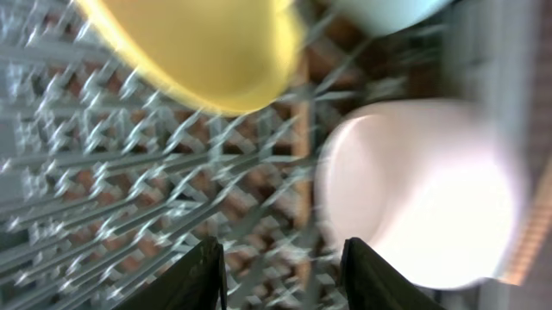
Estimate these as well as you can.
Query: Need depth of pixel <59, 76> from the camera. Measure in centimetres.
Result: Around 30.7 centimetres
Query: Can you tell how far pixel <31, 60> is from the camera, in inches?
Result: Around 12.3 inches
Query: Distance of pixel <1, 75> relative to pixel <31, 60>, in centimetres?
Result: Around 3.9 centimetres
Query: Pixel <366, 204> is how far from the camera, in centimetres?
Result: Around 15.8 centimetres
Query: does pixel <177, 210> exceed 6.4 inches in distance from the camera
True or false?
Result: True
